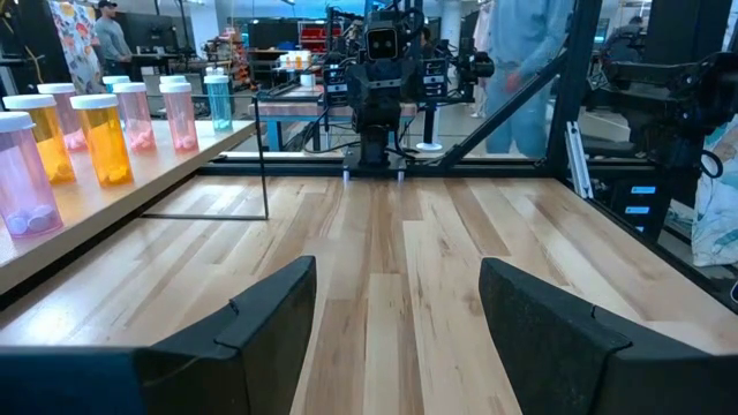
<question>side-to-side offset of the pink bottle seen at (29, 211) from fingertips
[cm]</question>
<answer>left: 20.1</answer>
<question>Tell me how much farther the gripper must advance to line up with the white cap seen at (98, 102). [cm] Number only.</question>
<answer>16.5</answer>
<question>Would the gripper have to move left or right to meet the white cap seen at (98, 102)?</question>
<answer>left</answer>
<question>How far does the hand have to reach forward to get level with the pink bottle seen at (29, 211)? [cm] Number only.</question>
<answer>9.6</answer>
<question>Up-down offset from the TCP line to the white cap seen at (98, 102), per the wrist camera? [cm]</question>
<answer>up: 3.9</answer>
